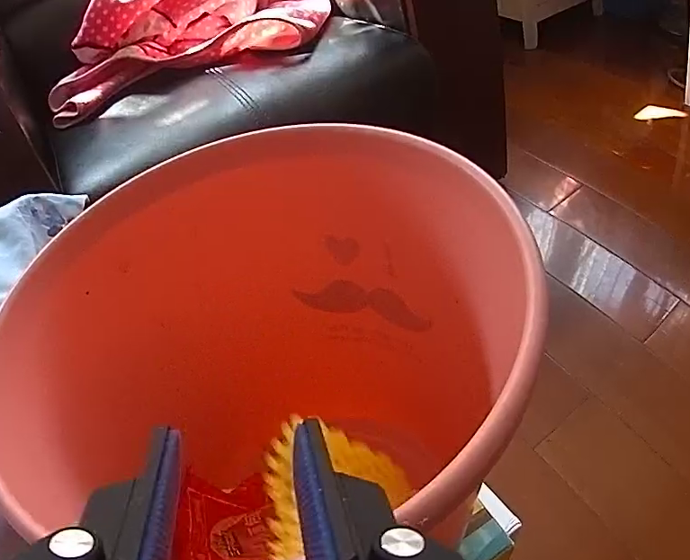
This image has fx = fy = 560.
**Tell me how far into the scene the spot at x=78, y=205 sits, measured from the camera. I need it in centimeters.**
Around 36.9 centimeters

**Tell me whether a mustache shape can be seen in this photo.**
Yes, a dark mustache shape shows on the wall of the bin.

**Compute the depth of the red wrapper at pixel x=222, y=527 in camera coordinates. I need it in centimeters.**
Around 26.2 centimeters

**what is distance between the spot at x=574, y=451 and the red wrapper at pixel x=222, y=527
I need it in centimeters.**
Around 53.2 centimeters

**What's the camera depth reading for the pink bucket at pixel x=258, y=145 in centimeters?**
Around 27.5 centimeters

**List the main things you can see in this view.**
There is a pink bin with a red wrapper and a ridged yellow item in it, a black seat with a pink dotted cloth, a light blue cloth, a shiny brown floor and two gripper fingers.

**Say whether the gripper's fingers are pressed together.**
No, they are apart.

